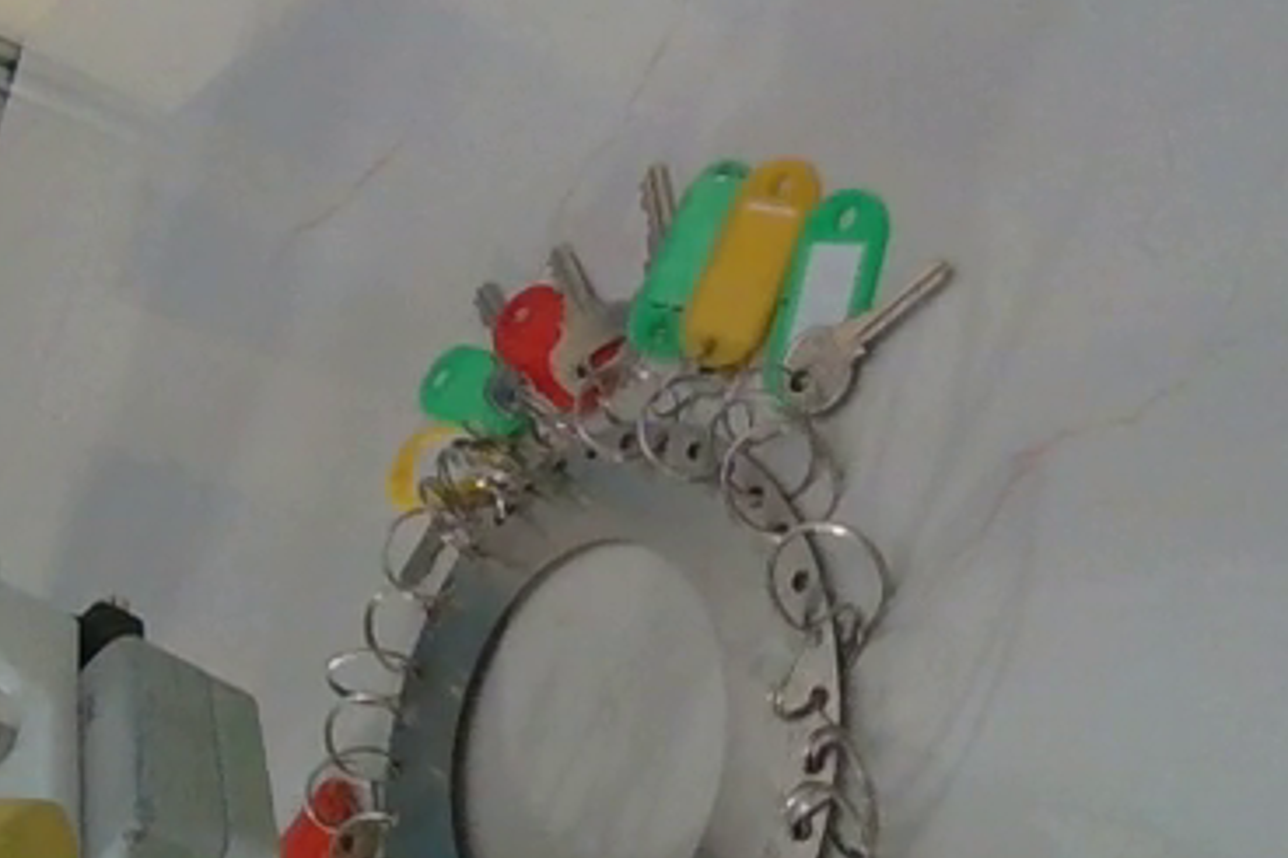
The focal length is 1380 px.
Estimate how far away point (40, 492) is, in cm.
58.4
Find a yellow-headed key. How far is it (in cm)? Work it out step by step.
Pixel: (736, 299)
Edges: (707, 367), (791, 158)
Span in pixels = √((791 − 707)² + (367 − 158)²) = 225 px
Physical span ≈ 4.9 cm
Distance = focal length × physical span / span in pixels = 1380 × 4.9 / 225 = 30.1 cm
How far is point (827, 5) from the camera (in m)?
0.312
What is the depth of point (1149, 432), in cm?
22.0
